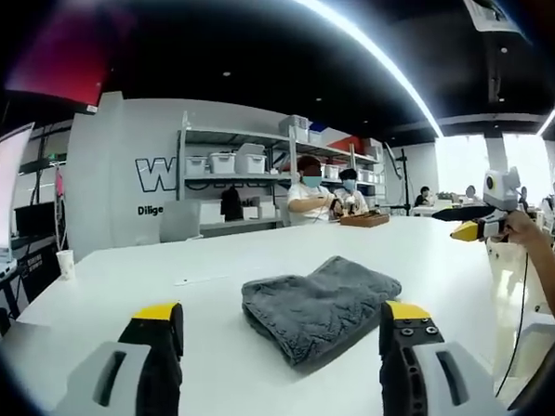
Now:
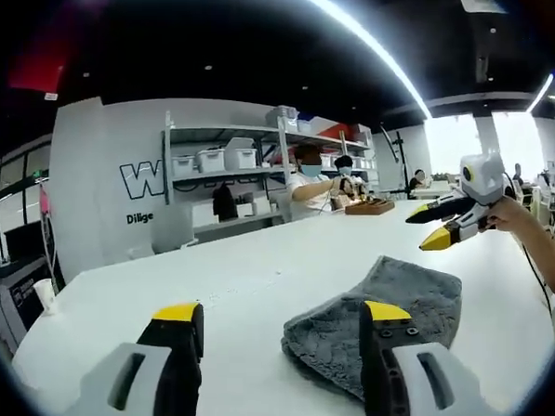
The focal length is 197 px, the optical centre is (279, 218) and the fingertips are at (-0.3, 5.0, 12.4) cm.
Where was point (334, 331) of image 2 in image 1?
[274, 295]
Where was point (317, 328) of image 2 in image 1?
[263, 291]
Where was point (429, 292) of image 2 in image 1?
[358, 284]
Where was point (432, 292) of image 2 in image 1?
[361, 284]
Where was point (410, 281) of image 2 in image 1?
[349, 276]
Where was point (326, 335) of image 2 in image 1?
[269, 297]
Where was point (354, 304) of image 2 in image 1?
[295, 281]
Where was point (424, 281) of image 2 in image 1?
[362, 278]
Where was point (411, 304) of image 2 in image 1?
[338, 289]
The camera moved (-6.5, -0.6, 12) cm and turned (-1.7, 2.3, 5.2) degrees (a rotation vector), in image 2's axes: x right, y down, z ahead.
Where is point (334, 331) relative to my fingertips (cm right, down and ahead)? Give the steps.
Match in image 1: (274, 295)
Lens distortion: too large to triangulate
Depth by eye ≈ 17.2 cm
Right of the camera ≈ 5.7 cm
Down from the camera ≈ 11.6 cm
From the fingertips = (right, down, depth) − fingertips = (5.7, 11.6, 17.2) − (-0.3, 5.0, 12.4) = (6.0, 6.6, 4.8) cm
Would the fingertips close on that exact spot? no
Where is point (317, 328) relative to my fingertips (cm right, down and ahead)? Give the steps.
Match in image 1: (263, 291)
Lens distortion: too large to triangulate
Depth by eye ≈ 17.8 cm
Right of the camera ≈ 3.9 cm
Down from the camera ≈ 11.3 cm
From the fingertips = (right, down, depth) − fingertips = (3.9, 11.3, 17.8) − (-0.3, 5.0, 12.4) = (4.2, 6.3, 5.4) cm
Would the fingertips close on that exact spot? no
